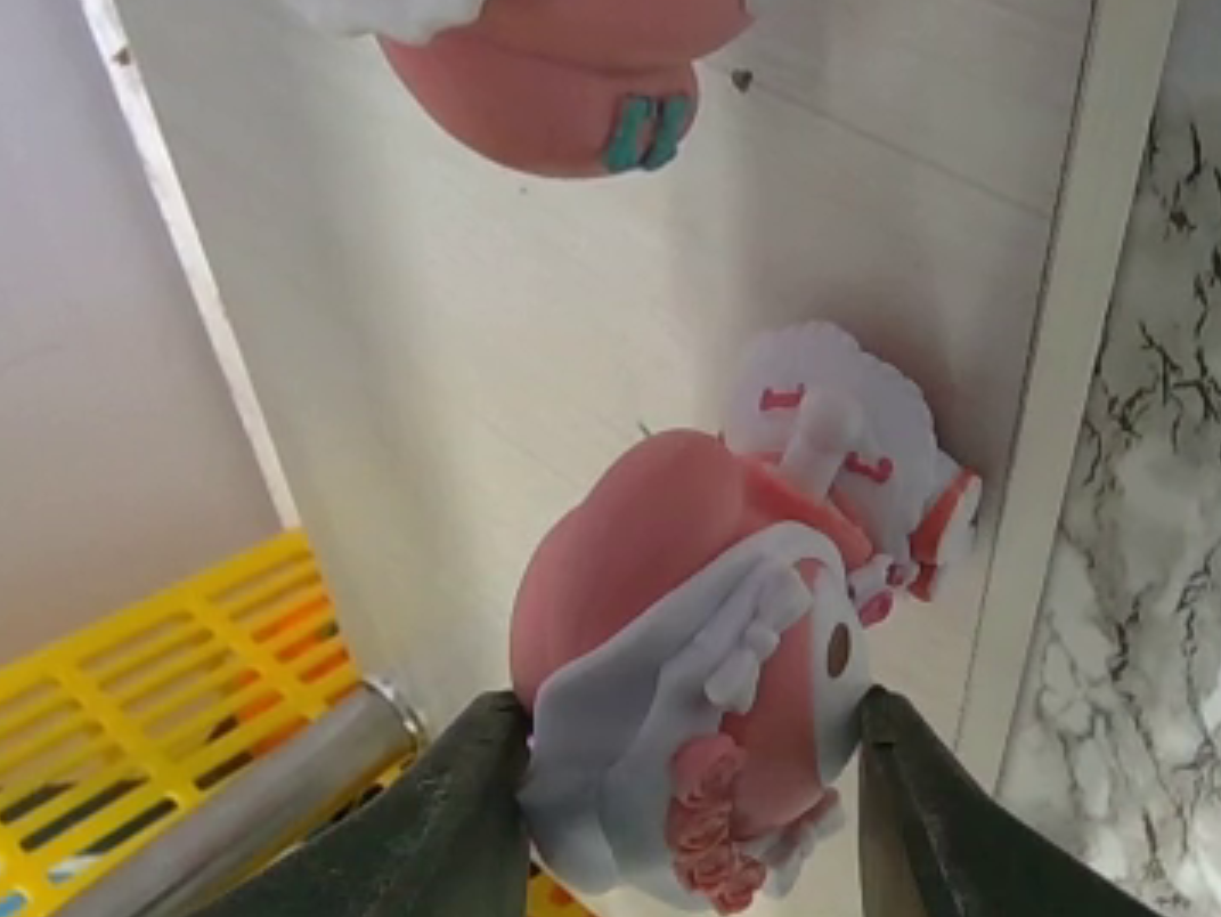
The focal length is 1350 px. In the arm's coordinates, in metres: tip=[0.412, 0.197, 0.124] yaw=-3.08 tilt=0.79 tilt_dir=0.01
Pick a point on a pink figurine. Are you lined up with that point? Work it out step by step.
Pink figurine: pixel (678, 672)
Spot straight below the gripper: (1212, 309)
Error right in the image: about 0.006 m (measured in the arm's xy plane; from this camera angle, the point appears left of the landing spot)
Error up in the image: about 0.024 m (measured in the arm's xy plane; from this camera angle, the point appears below the landing spot)
Image right, in the arm's axes = (cos(yaw), sin(yaw)) = (cos(-3.08), sin(-3.08)) = (-0.998, -0.062)
Image up, in the arm's axes = (-sin(yaw), cos(yaw)) = (0.062, -0.998)
Move = error right * image right + error up * image up = 0.006 * (-0.998, -0.062) + 0.024 * (0.062, -0.998) = (-0.005, -0.024) m
Goal = tip + move = (0.412, 0.197) + (-0.005, -0.024) = (0.407, 0.173) m
Distance to move = sqrt((-0.005)^2 + (-0.024)^2) = 0.025 m
Lined up (within 0.02 m)? 0.025 >= 0.02, so no
